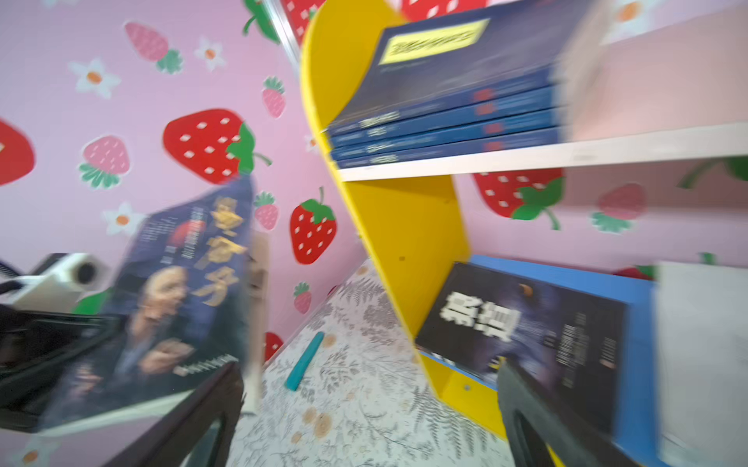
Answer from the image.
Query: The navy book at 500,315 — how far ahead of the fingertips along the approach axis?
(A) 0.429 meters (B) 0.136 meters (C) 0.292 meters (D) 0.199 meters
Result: (D) 0.199 meters
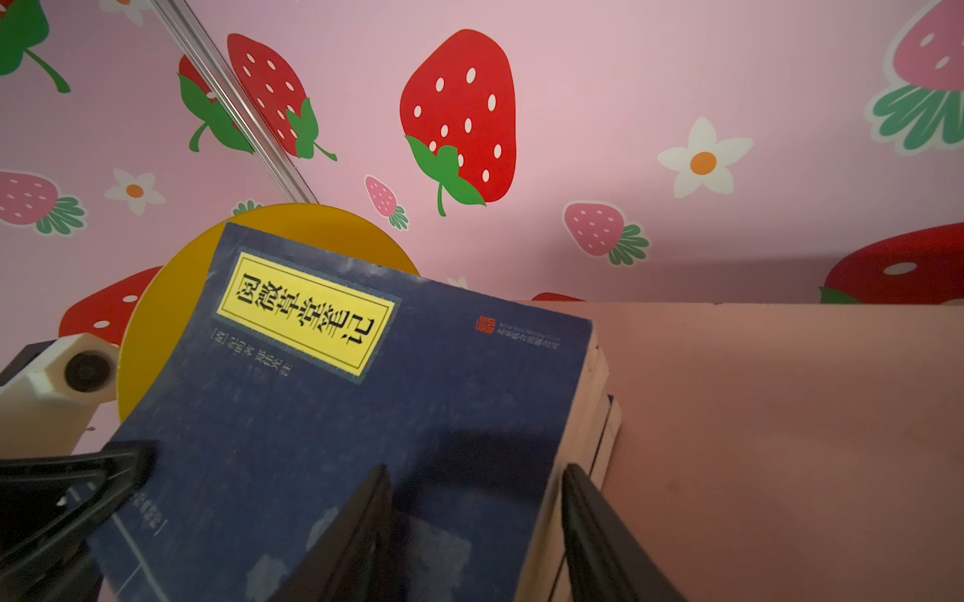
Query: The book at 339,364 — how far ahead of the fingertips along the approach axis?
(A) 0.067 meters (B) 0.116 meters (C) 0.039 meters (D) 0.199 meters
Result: (C) 0.039 meters
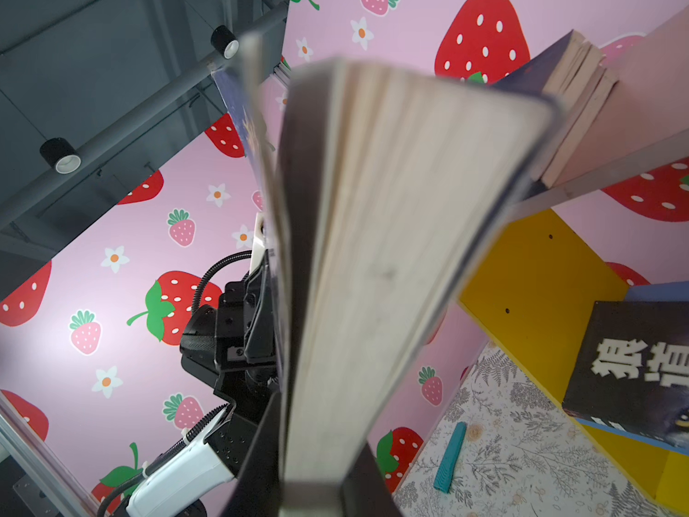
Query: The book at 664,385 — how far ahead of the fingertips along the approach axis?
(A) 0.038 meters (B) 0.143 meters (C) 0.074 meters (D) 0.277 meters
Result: (B) 0.143 meters
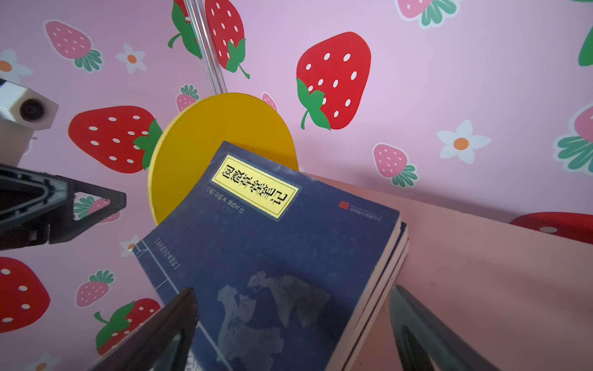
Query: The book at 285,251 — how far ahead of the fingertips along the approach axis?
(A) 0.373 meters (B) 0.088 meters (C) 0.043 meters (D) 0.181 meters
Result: (C) 0.043 meters
